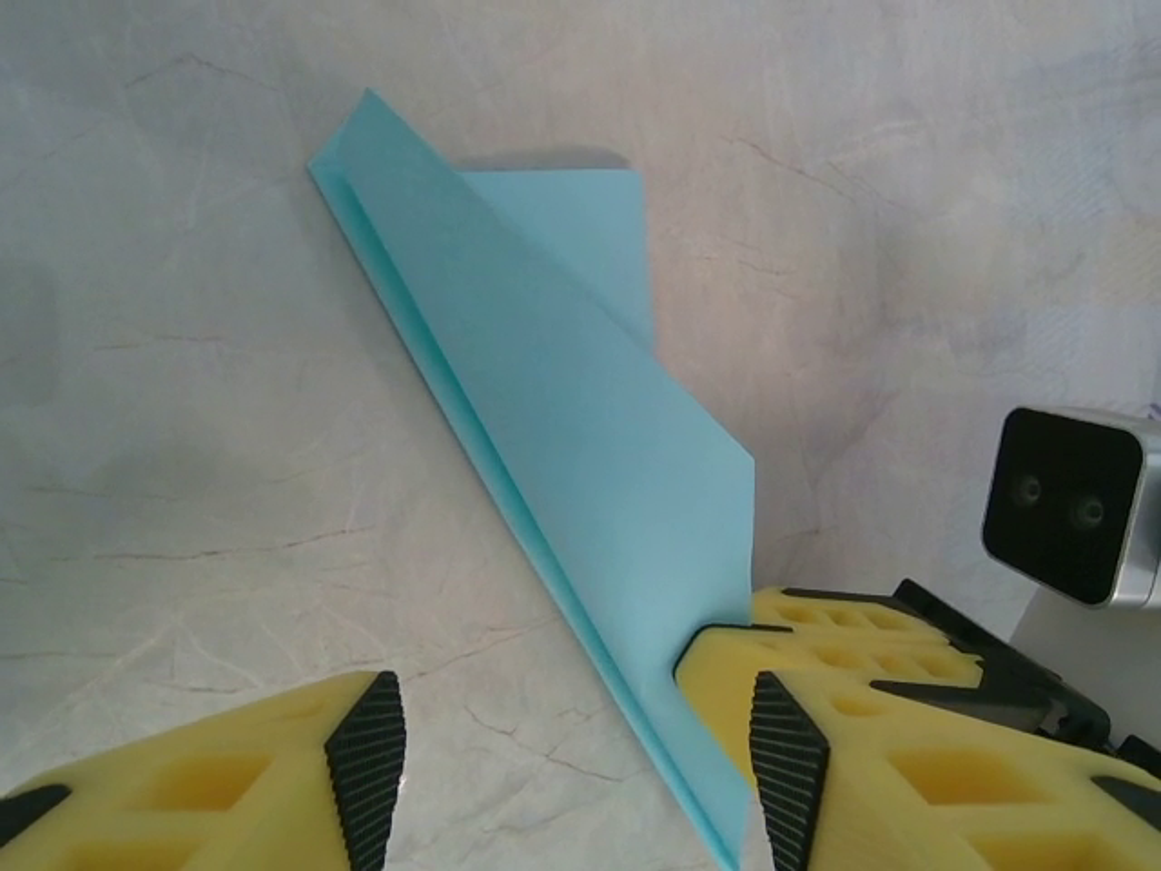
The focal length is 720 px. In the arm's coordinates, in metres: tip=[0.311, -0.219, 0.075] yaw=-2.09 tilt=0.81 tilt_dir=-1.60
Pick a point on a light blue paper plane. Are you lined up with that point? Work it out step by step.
Light blue paper plane: pixel (619, 485)
Where the gripper would land if lowered straight down: (366, 602)
Error right in the picture ~ 0.045 m
Error up in the picture ~ 0.021 m
Picture right, in the arm's axes = (cos(yaw), sin(yaw)) = (cos(-2.09), sin(-2.09)) = (-0.496, -0.868)
Picture up, in the arm's axes = (-sin(yaw), cos(yaw)) = (0.868, -0.496)
Move = error right * picture right + error up * picture up = 0.045 * (-0.496, -0.868) + 0.021 * (0.868, -0.496) = (-0.004, -0.049) m
Goal = tip + move = (0.311, -0.219) + (-0.004, -0.049) = (0.307, -0.268) m
Distance to move = sqrt((-0.004)**2 + (-0.049)**2) = 0.049 m
Lined up (within 0.02 m)? 0.049 >= 0.02, so no
